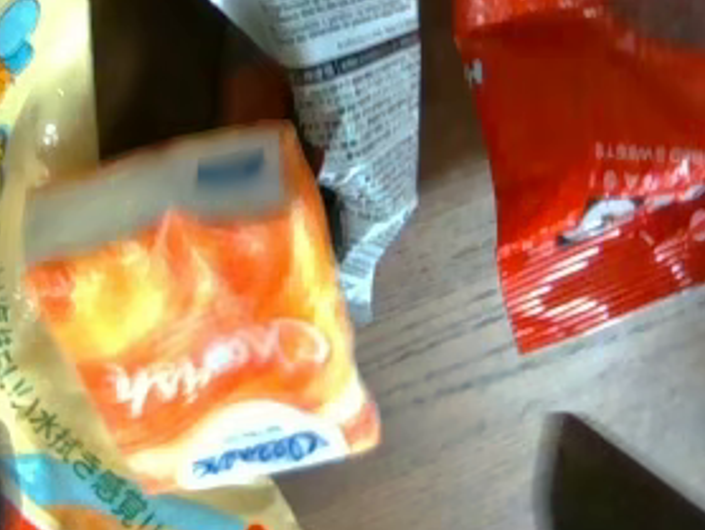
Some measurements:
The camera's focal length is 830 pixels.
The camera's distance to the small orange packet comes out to 0.142 m.
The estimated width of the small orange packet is 0.051 m.
